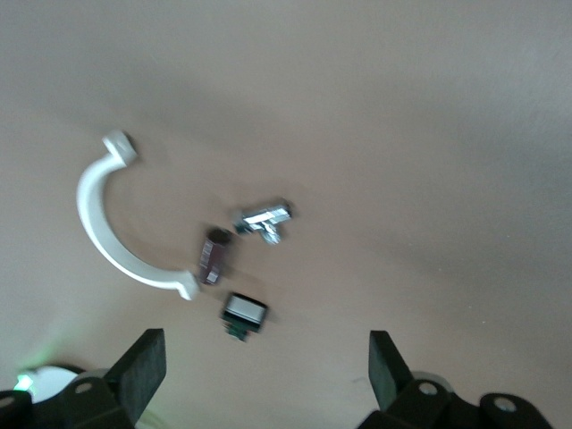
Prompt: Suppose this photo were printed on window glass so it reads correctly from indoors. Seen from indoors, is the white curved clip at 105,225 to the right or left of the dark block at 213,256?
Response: left

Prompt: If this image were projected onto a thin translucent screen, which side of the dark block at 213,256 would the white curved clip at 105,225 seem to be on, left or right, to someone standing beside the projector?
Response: left

